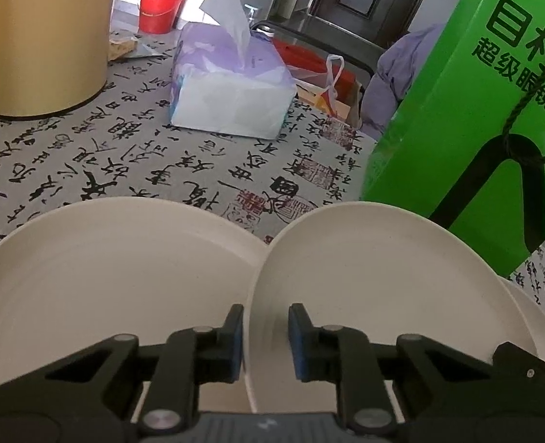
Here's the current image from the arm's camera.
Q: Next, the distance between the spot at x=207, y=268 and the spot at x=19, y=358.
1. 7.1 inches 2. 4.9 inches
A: 2. 4.9 inches
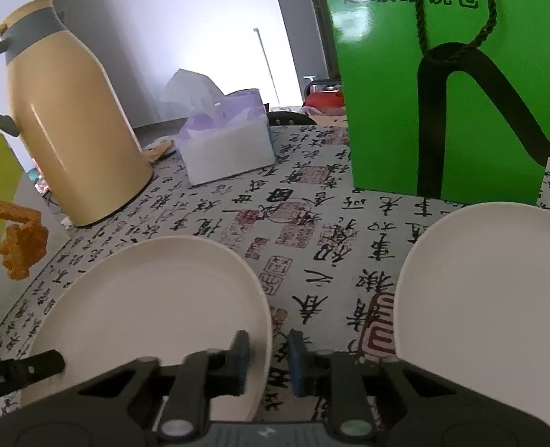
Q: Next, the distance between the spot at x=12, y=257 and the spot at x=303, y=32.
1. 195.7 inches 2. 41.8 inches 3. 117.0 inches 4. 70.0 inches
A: 3. 117.0 inches
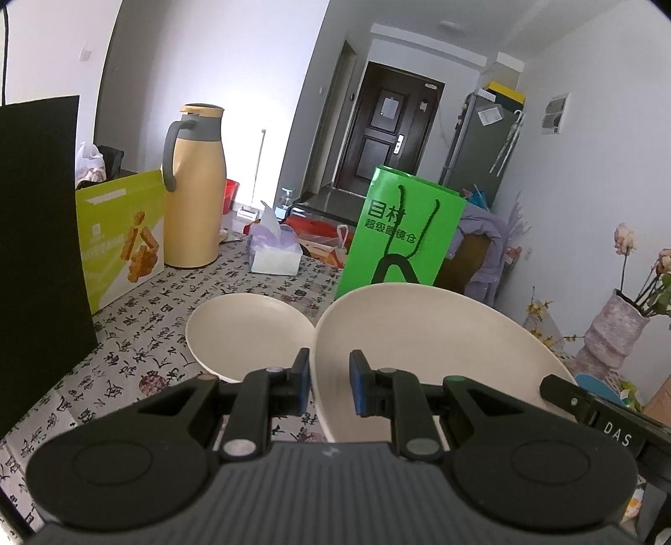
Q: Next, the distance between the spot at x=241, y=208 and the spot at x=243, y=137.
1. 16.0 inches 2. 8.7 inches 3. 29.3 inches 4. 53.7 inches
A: 3. 29.3 inches
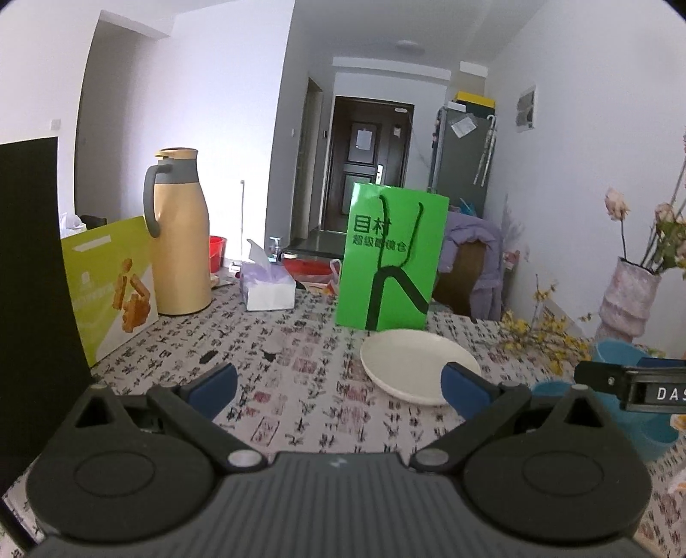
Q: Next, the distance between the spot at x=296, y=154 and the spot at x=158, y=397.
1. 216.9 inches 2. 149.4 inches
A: 2. 149.4 inches
